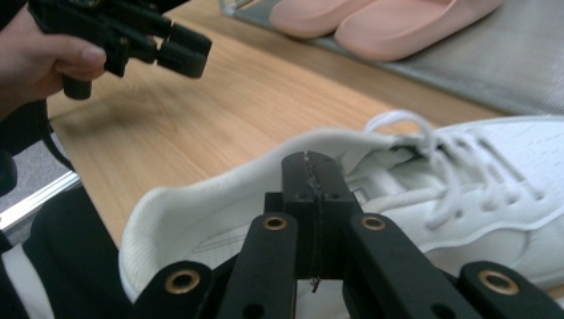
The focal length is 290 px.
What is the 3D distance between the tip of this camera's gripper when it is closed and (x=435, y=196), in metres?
0.049

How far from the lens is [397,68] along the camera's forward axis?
0.298 m

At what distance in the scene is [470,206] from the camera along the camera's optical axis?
111mm

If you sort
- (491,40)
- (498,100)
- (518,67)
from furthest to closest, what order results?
1. (491,40)
2. (518,67)
3. (498,100)

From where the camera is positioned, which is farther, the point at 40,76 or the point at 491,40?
the point at 491,40

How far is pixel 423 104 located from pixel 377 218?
0.232m

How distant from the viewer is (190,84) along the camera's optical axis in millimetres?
351

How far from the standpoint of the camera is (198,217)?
0.455 feet

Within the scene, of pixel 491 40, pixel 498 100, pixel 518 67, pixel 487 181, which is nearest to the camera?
pixel 487 181

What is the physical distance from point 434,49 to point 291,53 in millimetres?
160

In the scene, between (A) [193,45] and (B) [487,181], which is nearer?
(B) [487,181]

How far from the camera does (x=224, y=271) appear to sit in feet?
0.209

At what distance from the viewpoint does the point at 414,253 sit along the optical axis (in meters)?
0.061

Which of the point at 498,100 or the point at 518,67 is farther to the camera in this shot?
the point at 518,67

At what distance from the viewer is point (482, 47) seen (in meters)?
0.302

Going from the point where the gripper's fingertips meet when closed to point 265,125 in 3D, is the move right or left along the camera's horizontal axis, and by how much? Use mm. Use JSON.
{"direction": "left", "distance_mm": 24}

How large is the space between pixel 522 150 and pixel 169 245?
172 mm

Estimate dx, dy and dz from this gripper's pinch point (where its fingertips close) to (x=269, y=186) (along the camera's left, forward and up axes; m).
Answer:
(0.015, 0.032, -0.007)

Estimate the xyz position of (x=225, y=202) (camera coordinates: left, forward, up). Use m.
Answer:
(0.028, 0.145, -0.022)

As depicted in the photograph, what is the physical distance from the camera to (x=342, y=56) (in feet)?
1.106

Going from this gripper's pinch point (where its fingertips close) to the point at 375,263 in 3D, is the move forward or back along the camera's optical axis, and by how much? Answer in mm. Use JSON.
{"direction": "back", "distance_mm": 54}

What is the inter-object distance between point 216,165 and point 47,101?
0.290 m

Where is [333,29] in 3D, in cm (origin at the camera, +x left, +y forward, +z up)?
(-6.3, 35.0, 15.7)

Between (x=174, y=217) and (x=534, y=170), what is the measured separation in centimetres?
16.2

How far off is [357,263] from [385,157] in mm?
75

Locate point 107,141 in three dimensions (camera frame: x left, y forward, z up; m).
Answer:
(0.186, 0.307, 0.019)

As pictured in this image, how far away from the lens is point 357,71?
0.315 m
